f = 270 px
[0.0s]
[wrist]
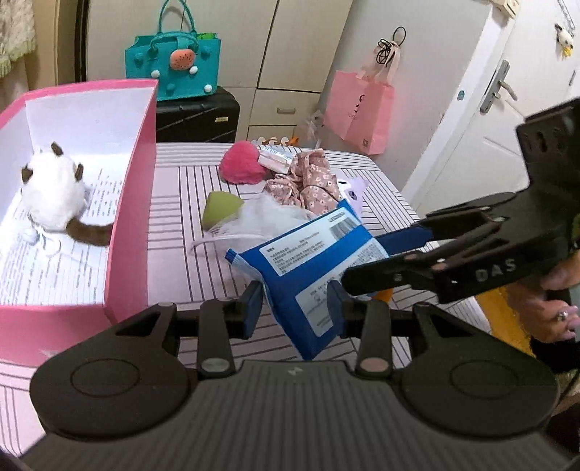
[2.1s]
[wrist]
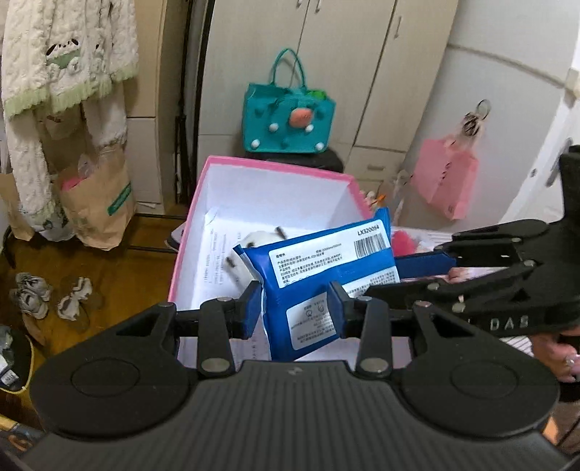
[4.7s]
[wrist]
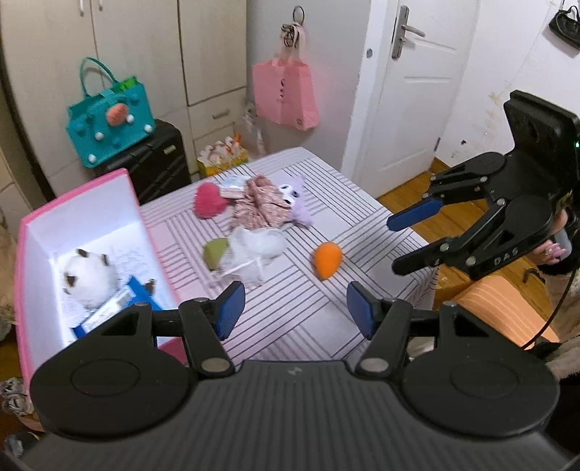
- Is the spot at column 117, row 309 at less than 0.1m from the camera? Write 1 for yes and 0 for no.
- 0
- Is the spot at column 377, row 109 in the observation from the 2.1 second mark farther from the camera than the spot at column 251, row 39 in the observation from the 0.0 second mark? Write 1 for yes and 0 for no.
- 1
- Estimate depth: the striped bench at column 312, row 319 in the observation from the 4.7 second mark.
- approximately 0.331m
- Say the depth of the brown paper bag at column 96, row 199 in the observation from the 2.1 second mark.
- approximately 0.759m
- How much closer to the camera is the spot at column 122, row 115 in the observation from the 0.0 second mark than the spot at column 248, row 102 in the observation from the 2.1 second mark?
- 0.481m
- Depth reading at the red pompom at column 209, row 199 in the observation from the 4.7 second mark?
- approximately 0.422m
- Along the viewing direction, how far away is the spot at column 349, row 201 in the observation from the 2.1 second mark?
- approximately 0.371m
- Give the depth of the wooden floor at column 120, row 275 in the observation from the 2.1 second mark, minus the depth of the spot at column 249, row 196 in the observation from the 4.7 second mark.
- 0.550m
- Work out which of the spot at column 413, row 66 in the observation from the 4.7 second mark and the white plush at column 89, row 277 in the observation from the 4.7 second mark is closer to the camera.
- the white plush at column 89, row 277 in the observation from the 4.7 second mark
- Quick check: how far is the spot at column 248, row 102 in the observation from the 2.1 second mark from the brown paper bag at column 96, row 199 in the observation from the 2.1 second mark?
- approximately 0.617m
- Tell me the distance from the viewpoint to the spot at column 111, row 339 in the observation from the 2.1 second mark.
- approximately 0.060m
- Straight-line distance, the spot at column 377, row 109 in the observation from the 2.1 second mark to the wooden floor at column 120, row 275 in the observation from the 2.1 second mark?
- approximately 1.338m
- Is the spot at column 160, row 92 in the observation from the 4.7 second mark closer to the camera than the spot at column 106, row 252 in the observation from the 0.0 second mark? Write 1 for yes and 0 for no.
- 0
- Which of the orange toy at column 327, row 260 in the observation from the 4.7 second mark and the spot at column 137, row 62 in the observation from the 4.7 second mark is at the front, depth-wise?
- the orange toy at column 327, row 260 in the observation from the 4.7 second mark
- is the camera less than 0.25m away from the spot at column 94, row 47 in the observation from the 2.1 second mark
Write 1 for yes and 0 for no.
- 0
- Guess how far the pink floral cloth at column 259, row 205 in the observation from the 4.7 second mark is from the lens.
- approximately 0.394m
